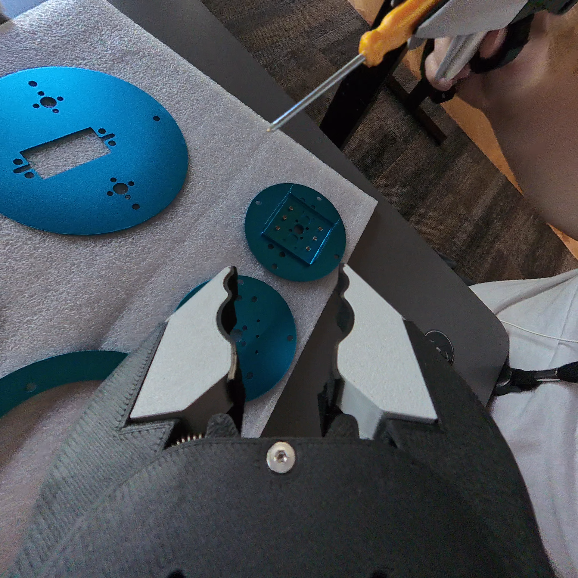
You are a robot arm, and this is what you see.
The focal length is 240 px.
The direct distance between pixel (x=29, y=313) and the square bracket located at (x=295, y=231) works out to 16 centimeters.
From the viewpoint, the white foam sheet located at (x=203, y=109) is farther than the screwdriver located at (x=312, y=97) by approximately 3 centimeters.
The camera sees pixel (x=494, y=269) at a depth of 131 centimeters.
The camera is separated from pixel (x=523, y=425) by 19 centimeters.
The estimated depth of the square bracket located at (x=295, y=231) from the camera is 19 centimeters.
The camera is separated from pixel (x=29, y=313) by 13 centimeters.
The distance between the camera and pixel (x=247, y=37) comes out to 114 centimeters.
